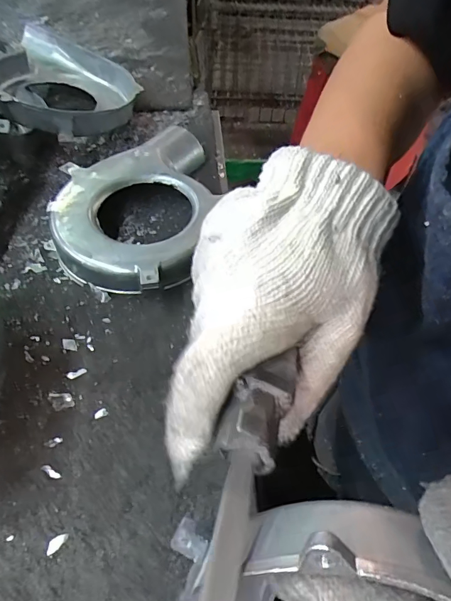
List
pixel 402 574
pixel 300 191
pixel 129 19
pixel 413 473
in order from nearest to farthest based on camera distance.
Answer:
pixel 402 574 → pixel 300 191 → pixel 413 473 → pixel 129 19

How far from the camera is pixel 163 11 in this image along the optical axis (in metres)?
0.63

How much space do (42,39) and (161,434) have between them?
471 mm

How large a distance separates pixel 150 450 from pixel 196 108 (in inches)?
15.81

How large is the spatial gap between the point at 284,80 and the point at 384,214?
142.6cm

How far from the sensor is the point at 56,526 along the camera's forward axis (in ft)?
0.78

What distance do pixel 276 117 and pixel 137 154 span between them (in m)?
1.33

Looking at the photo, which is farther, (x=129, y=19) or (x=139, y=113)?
(x=129, y=19)

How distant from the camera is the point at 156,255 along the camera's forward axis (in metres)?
0.33

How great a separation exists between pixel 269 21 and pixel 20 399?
66.93 inches

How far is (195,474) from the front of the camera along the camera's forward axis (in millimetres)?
173

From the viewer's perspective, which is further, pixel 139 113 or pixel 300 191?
pixel 139 113

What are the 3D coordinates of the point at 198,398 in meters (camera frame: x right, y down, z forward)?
(-0.010, 0.037, 0.159)

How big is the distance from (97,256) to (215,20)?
1150 mm

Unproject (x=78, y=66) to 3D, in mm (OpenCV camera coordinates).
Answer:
(-170, -270, 489)

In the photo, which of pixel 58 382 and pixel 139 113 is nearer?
pixel 58 382

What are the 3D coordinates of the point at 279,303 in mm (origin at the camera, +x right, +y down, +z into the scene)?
(21, 1, 167)

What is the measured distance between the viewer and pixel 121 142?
1.529 ft

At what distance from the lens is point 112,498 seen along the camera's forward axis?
248mm

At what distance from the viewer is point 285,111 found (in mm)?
1570

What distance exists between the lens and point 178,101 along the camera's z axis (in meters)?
0.51

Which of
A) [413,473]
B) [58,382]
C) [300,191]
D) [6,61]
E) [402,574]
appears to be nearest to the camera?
[402,574]

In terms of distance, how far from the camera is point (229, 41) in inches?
52.61
